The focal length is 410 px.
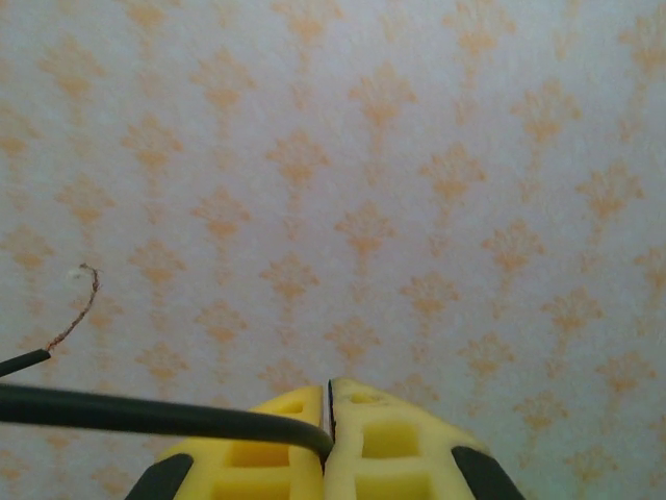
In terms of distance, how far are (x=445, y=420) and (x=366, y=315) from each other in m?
0.158

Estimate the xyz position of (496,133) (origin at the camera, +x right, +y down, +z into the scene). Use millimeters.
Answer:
(150, -104, 361)

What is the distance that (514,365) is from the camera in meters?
0.431

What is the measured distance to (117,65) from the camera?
369 mm

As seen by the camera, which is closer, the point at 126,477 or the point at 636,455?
the point at 636,455

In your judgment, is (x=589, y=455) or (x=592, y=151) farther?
(x=589, y=455)

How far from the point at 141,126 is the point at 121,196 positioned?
0.242ft

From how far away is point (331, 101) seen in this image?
0.365 meters

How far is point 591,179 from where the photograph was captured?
1.200 feet

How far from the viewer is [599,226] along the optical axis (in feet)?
1.240

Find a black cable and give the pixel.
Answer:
[156, 415]

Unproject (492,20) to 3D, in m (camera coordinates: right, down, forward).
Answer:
(0.136, -0.190, 0.334)

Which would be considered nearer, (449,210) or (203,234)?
(449,210)

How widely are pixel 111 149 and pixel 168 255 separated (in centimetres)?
11.6

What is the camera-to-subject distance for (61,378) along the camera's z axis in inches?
19.12

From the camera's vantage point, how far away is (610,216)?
374 millimetres

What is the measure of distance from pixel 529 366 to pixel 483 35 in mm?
325

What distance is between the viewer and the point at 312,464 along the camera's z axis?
0.062 metres
